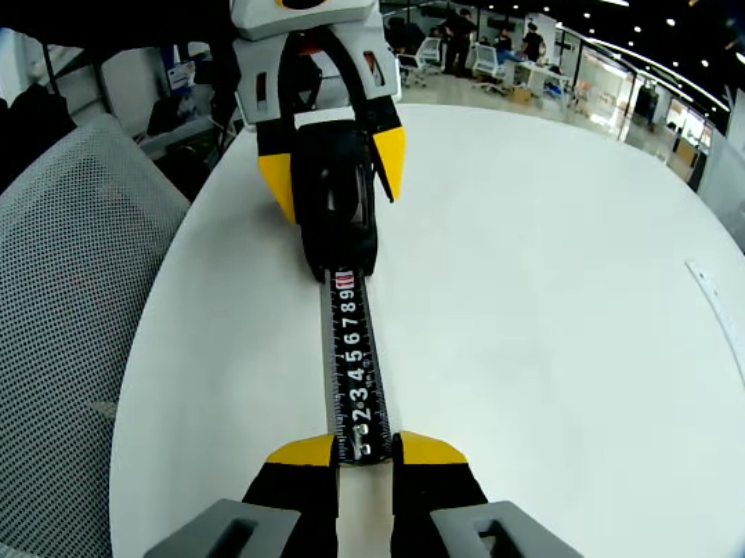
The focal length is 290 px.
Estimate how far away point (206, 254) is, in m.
0.210
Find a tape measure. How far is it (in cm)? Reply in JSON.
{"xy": [358, 395], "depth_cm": 12.8}
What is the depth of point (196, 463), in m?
0.115
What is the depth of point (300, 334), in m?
0.164
